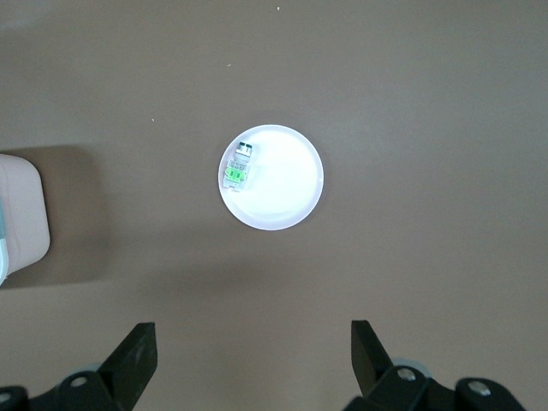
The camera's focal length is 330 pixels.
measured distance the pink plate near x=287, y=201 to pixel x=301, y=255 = 103 millimetres
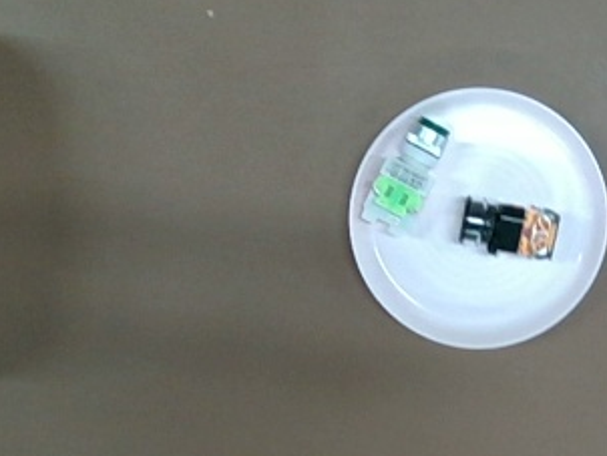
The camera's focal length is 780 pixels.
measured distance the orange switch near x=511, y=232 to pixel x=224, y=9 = 257 millimetres
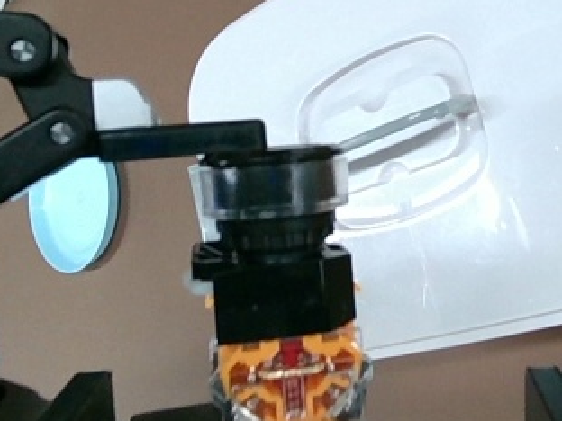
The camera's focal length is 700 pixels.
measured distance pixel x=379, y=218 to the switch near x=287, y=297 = 225 millimetres
